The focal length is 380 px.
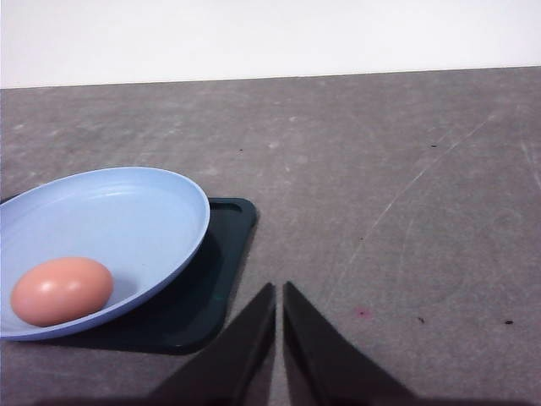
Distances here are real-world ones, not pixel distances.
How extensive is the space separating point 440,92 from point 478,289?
15.82 inches

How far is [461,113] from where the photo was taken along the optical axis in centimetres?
50.6

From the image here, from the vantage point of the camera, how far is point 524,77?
60.5cm

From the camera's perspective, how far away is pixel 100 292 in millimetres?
248

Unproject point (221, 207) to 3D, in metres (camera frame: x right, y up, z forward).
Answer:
(-0.053, -0.005, 0.361)

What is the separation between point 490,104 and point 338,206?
1.054ft

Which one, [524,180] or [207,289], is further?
[524,180]

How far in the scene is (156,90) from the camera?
690mm

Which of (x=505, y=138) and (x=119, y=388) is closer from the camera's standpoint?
(x=119, y=388)

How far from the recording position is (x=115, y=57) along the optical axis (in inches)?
28.22

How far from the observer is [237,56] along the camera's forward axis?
0.688 meters

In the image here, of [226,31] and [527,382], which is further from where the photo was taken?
[226,31]

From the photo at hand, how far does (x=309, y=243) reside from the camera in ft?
1.039

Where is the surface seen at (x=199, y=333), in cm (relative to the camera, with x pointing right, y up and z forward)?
(-4.9, -8.4, 24.4)

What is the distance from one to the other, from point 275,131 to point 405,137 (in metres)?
0.163

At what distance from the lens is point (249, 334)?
0.288 ft

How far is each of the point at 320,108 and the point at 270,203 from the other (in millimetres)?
247

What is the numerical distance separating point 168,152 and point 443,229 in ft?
1.070

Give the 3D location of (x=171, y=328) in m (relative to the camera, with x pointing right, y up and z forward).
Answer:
(-0.069, -0.082, 0.250)

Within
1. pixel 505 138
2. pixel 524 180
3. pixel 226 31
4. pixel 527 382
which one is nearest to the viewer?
pixel 527 382

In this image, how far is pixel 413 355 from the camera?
22.7 centimetres

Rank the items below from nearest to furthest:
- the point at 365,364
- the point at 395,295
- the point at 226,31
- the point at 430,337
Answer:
the point at 365,364 → the point at 430,337 → the point at 395,295 → the point at 226,31

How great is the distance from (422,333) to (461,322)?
27 millimetres
